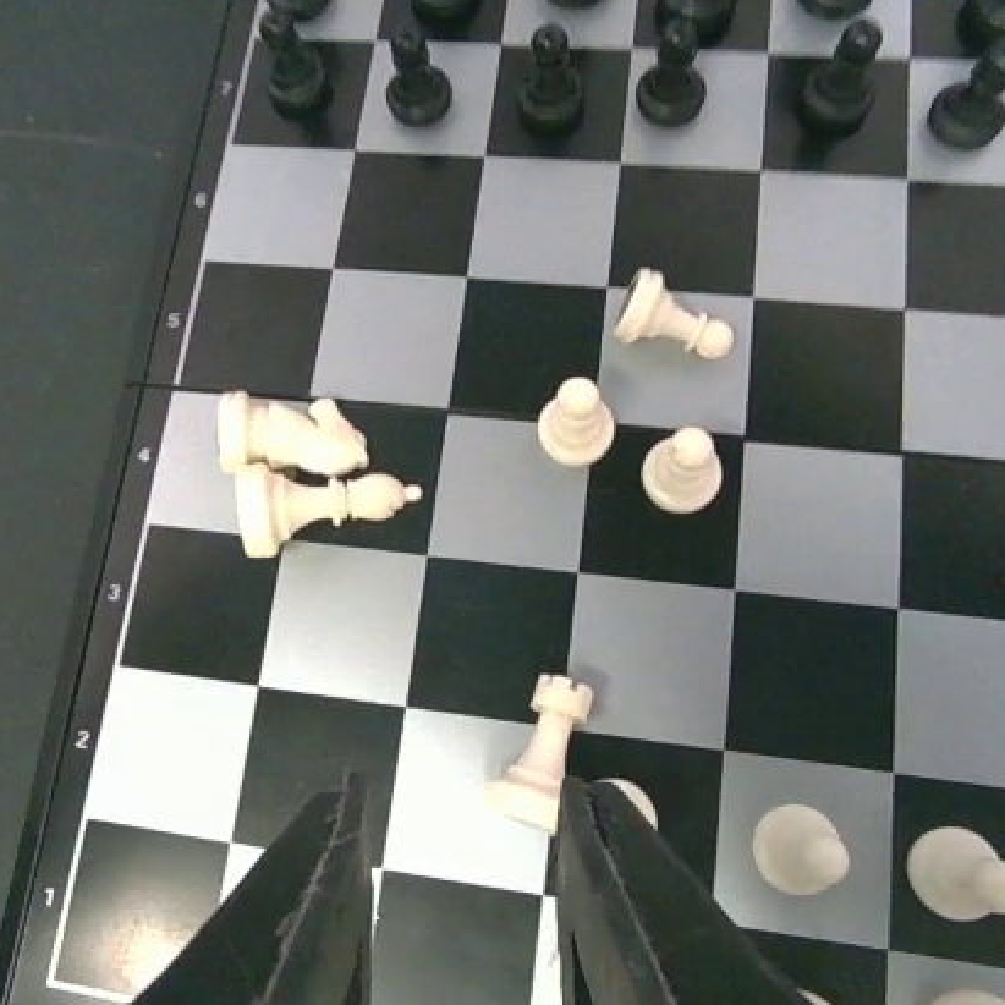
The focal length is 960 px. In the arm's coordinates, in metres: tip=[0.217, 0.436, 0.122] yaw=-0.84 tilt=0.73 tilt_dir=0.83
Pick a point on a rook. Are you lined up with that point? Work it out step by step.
Rook: pixel (544, 747)
Spot straight below the gripper: (504, 805)
Offset right in the image ≈ 0.008 m
Offset up in the image ≈ 0.010 m
Image right, in the arm's axes = (cos(yaw), sin(yaw)) = (cos(-0.84), sin(-0.84)) = (0.667, -0.745)
Image up, in the arm's axes = (-sin(yaw), cos(yaw)) = (0.745, 0.667)
Move = offset right × image right + offset up × image up = 0.008 × (0.667, -0.745) + 0.010 × (0.745, 0.667) = (0.013, 0.001) m
New position = tip + move = (0.217, 0.436) + (0.013, 0.001) = (0.230, 0.437) m
Length of the move = √(0.013² + 0.001²) = 0.013 m
Lined up (within 0.02 m)? 0.013 < 0.02, so yes
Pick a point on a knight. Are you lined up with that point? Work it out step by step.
Knight: pixel (287, 434)
Spot straight below the gripper: (504, 805)
Offset right in the image ≈ -0.044 m
Offset up in the image ≈ 0.074 m
Image right, in the arm's axes = (cos(yaw), sin(yaw)) = (cos(-0.84), sin(-0.84)) = (0.667, -0.745)
Image up, in the arm's axes = (-sin(yaw), cos(yaw)) = (0.745, 0.667)
Move = offset right × image right + offset up × image up = -0.044 × (0.667, -0.745) + 0.074 × (0.745, 0.667) = (0.026, 0.082) m
New position = tip + move = (0.217, 0.436) + (0.026, 0.082) = (0.243, 0.518) m
Length of the move = √(0.026² + 0.082²) = 0.086 m
Lined up (within 0.02 m)? 0.086 ≥ 0.02, so no
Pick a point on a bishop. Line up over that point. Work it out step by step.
Bishop: pixel (311, 504)
Spot straight below the gripper: (504, 805)
Offset right in the image ≈ -0.039 m
Offset up in the image ≈ 0.059 m
Image right, in the arm's axes = (cos(yaw), sin(yaw)) = (cos(-0.84), sin(-0.84)) = (0.667, -0.745)
Image up, in the arm's axes = (-sin(yaw), cos(yaw)) = (0.745, 0.667)
Move = offset right × image right + offset up × image up = -0.039 × (0.667, -0.745) + 0.059 × (0.745, 0.667) = (0.018, 0.068) m
New position = tip + move = (0.217, 0.436) + (0.018, 0.068) = (0.235, 0.504) m
Length of the move = √(0.018² + 0.068²) = 0.070 m
Lined up to begin with (within 0.02 m)? 0.070 ≥ 0.02, so no
